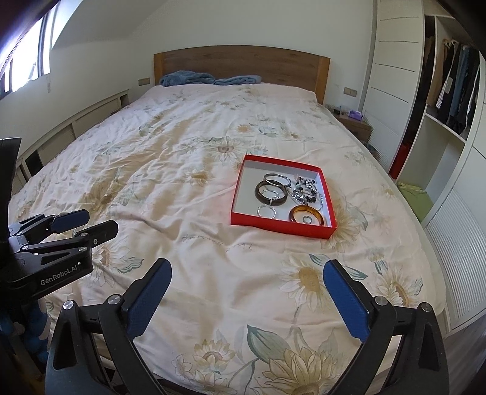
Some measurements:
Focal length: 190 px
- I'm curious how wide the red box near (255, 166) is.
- 8.7 in
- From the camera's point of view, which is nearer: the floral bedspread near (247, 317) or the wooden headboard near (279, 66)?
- The floral bedspread
